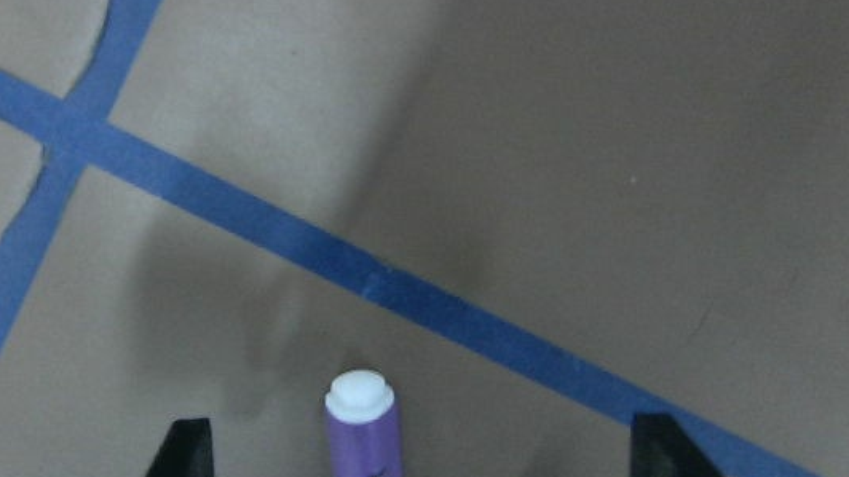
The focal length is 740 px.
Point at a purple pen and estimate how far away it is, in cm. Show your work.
Position in the image: (361, 404)
Endpoints: (332, 465), (399, 459)
Size in the image = sqrt((399 - 332)^2 + (465 - 459)^2) = 67 px
Real size: about 1.5 cm
Distance from the camera = focal length * real size / size in the image = 740 * 1.5 / 67 = 16.6 cm
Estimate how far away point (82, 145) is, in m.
0.155
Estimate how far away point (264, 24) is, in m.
0.150
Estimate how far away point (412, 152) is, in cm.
15.7
